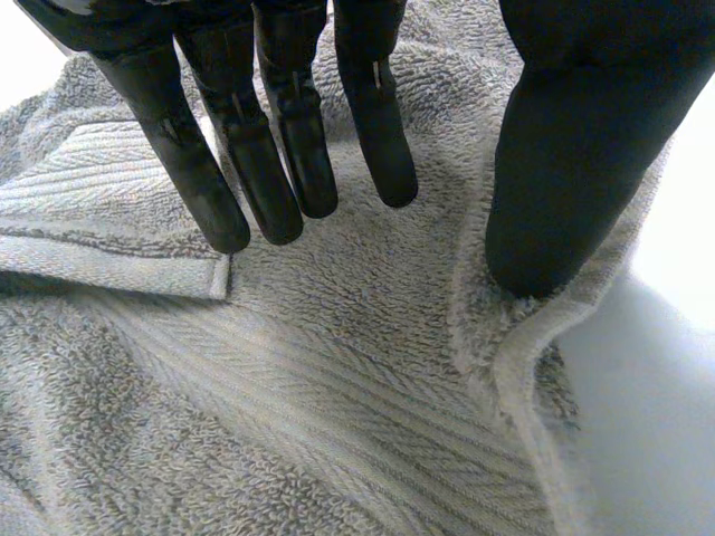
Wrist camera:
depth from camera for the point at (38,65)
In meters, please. ~0.487m.
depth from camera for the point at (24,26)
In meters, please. ~0.499m.
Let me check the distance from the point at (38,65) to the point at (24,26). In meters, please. ~0.057m.
